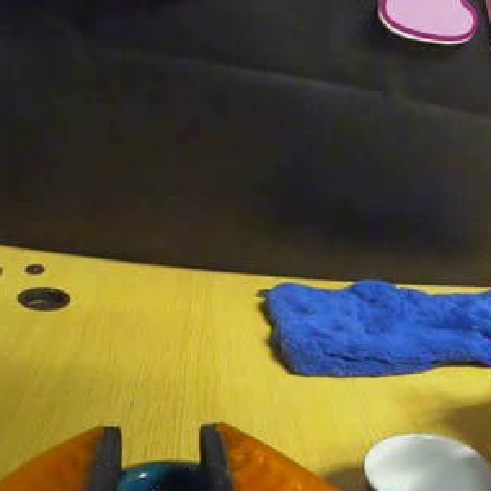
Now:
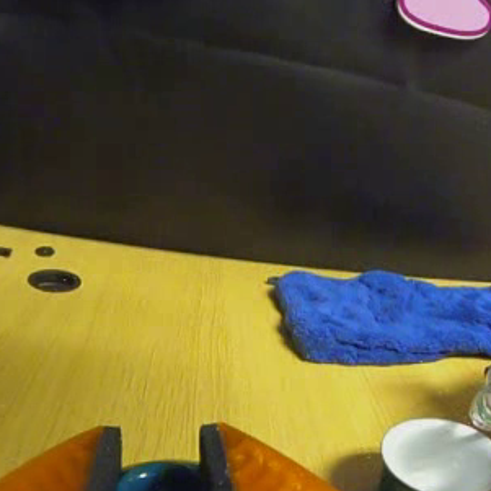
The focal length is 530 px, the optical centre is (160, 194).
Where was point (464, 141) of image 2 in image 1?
[451, 146]
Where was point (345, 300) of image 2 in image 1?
[334, 312]
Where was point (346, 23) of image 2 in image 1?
[328, 32]
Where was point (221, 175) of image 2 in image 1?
[207, 188]
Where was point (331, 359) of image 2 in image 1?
[320, 372]
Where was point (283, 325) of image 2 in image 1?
[272, 338]
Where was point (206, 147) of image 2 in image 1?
[191, 161]
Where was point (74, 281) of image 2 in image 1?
[64, 298]
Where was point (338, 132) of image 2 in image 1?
[323, 142]
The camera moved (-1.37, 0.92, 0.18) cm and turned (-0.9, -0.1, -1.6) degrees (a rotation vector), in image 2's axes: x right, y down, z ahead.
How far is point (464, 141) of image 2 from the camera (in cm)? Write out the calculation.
Match in image 1: (451, 146)
Lens distortion: too large to triangulate
Estimated depth ≈ 54.9 cm
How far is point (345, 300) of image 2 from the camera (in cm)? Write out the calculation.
Match in image 1: (334, 312)
Lens distortion: too large to triangulate
Estimated depth ≈ 51.3 cm
